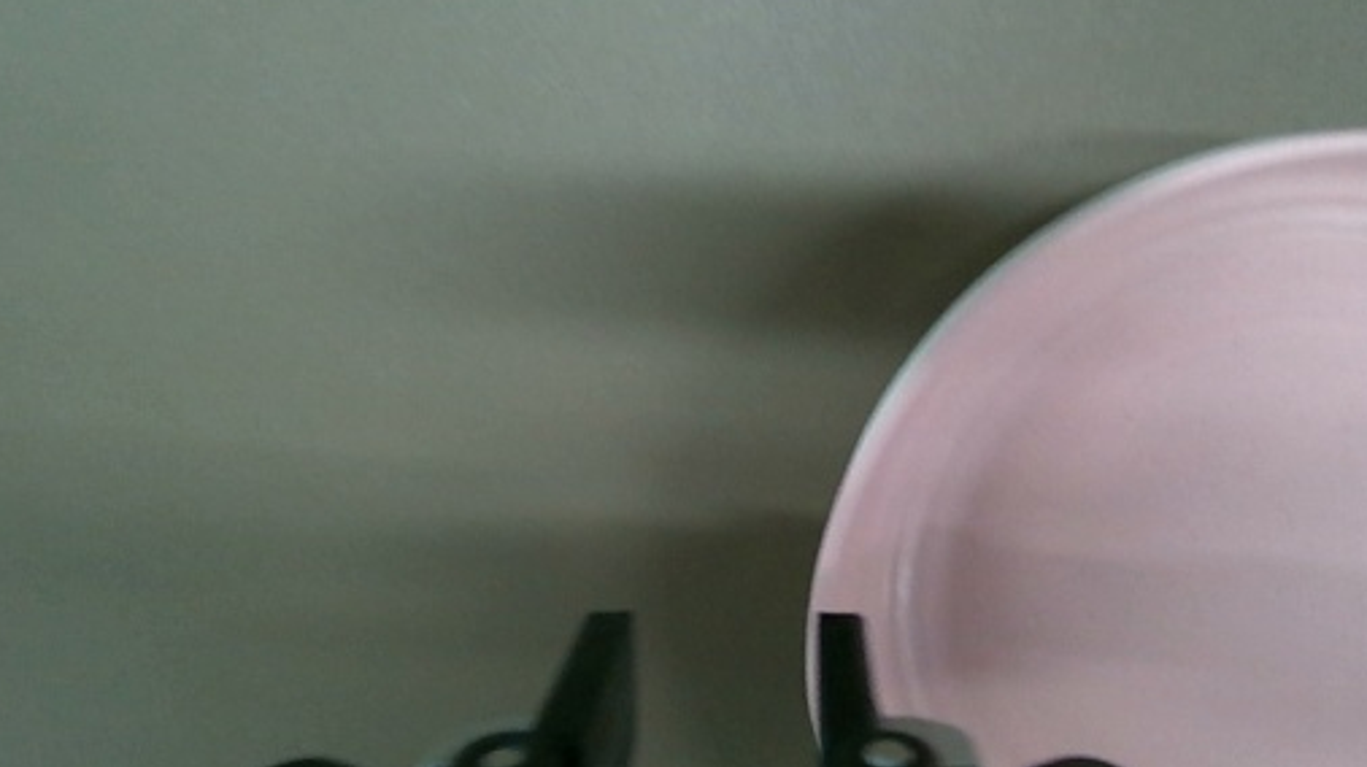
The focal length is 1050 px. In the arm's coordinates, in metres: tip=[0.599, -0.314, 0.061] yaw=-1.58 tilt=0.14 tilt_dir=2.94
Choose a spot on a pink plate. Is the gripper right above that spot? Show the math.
Pink plate: at (1244, 503)
Where the gripper would land: (746, 498)
Offset right in the picture ≈ 0.104 m
Offset up in the picture ≈ 0.002 m
Picture right, in the arm's axes = (cos(yaw), sin(yaw)) = (cos(-1.58), sin(-1.58)) = (-0.009, -1.000)
Picture up, in the arm's axes = (-sin(yaw), cos(yaw)) = (1.000, -0.009)
Move = offset right * picture right + offset up * picture up = 0.104 * (-0.009, -1.000) + 0.002 * (1.000, -0.009) = (0.001, -0.104) m
Goal = tip + move = (0.599, -0.314) + (0.001, -0.104) = (0.600, -0.418) m
Length of the move = sqrt(0.001^2 + (-0.104)^2) = 0.104 m
Lined up (within 0.02 m)? 0.104 >= 0.02, so no
